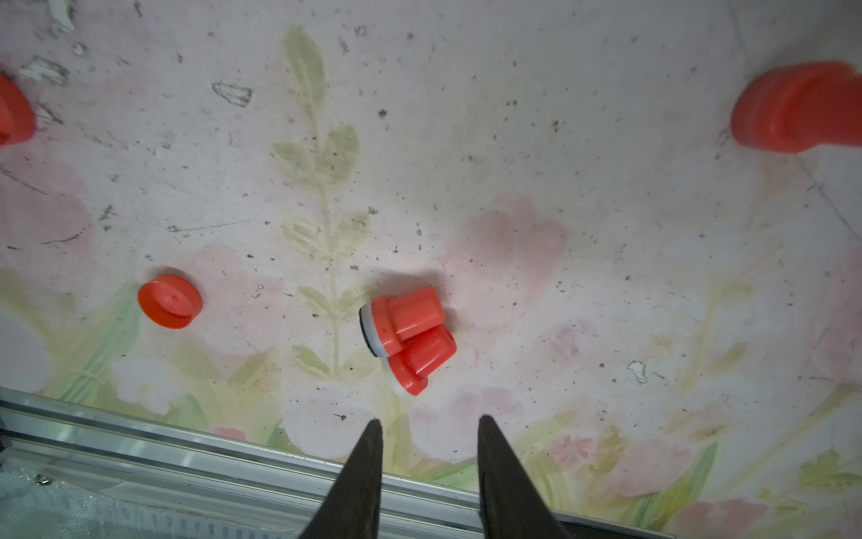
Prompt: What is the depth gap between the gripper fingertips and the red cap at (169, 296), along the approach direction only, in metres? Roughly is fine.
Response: 0.07

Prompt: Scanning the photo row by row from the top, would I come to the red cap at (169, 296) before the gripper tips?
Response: yes

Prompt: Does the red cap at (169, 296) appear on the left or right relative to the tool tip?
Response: left

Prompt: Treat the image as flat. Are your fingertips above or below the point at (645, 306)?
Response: below

